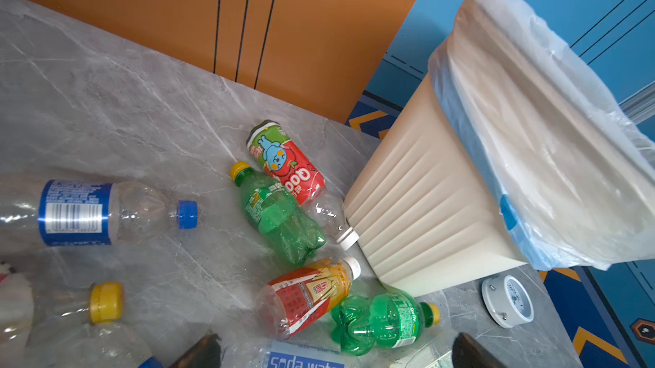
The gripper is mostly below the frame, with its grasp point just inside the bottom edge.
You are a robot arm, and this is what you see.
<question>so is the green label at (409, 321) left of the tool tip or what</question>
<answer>no</answer>
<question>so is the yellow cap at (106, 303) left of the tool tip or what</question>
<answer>yes</answer>
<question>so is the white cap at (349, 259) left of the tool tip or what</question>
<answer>no</answer>
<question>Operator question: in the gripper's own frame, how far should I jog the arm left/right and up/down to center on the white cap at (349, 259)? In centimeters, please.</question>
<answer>right: 2.0 centimeters, down: 11.5 centimeters</answer>
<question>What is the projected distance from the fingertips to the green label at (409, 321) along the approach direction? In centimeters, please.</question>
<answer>14.7 centimeters</answer>
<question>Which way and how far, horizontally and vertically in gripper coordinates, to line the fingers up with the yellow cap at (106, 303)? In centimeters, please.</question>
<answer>left: 18.7 centimeters, down: 6.5 centimeters</answer>
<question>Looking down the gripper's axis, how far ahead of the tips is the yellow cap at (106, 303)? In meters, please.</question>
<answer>0.086 meters</answer>
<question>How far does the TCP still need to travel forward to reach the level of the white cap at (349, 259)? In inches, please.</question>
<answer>8.0 inches</answer>
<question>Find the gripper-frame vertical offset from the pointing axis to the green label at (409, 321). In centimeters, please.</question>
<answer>down: 16.0 centimeters</answer>
